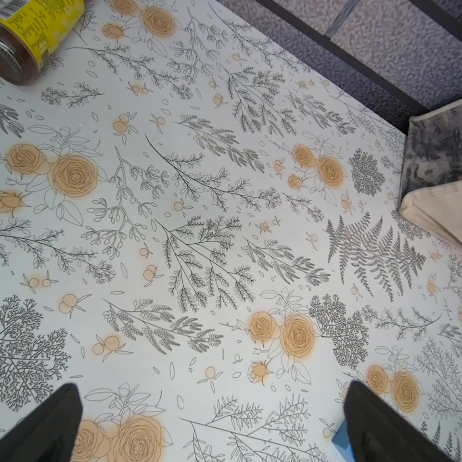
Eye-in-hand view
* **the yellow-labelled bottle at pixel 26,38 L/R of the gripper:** left
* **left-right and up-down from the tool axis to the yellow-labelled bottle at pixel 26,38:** 14.6 centimetres to the left, 12.5 centimetres up
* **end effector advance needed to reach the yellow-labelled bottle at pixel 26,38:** 20.1 centimetres
